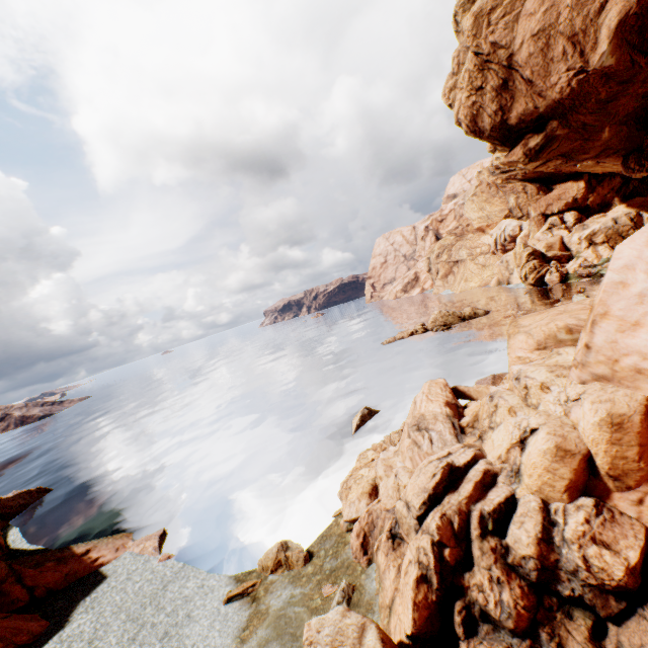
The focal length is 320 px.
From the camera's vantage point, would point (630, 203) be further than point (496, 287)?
No

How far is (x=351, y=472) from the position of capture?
687 inches

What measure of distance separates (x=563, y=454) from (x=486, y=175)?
8884 centimetres

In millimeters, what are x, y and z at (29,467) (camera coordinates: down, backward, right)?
(21944, -49625, -45050)

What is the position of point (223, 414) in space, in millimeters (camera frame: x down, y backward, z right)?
(12131, -43375, -13487)

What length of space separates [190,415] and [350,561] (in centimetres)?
4153

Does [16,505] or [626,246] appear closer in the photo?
[626,246]

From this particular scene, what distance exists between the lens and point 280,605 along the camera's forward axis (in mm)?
12422

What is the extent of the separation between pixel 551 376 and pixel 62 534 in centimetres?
3437

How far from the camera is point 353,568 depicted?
41.3 ft

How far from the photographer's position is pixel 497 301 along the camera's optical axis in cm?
5772

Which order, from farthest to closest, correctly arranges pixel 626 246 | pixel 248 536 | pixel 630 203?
pixel 630 203 → pixel 248 536 → pixel 626 246

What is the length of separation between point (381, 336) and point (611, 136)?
3955 cm

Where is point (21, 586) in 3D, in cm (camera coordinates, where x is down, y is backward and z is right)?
(1304, -1608, -1500)

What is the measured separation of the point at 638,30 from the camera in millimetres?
22562

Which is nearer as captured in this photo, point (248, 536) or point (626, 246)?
point (626, 246)

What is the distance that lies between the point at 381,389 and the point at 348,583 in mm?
22463

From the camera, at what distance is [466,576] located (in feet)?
27.7

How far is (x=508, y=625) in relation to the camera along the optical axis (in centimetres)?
772

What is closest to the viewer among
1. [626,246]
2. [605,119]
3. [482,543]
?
[626,246]

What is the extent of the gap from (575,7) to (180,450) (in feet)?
170

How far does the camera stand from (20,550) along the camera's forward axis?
24.4 meters

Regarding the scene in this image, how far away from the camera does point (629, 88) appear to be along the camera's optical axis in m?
26.1
